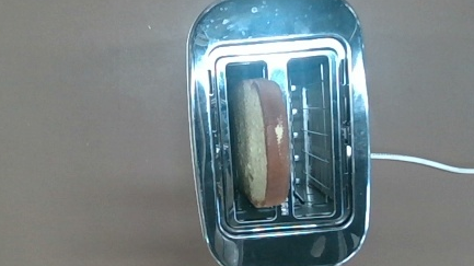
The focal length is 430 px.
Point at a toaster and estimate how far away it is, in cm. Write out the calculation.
Location: (278, 38)
Edge pixels: (191, 137), (368, 129)
Size in pixels = √((368 − 191)² + (137 − 129)²) = 177 px
True size ≈ 15.3 cm
Distance from the camera = focal length × true size ÷ size in pixels = 430 × 15.3 ÷ 177 = 37.2 cm
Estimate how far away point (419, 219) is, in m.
0.560
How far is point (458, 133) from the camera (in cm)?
54.3
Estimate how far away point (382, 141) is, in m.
0.546
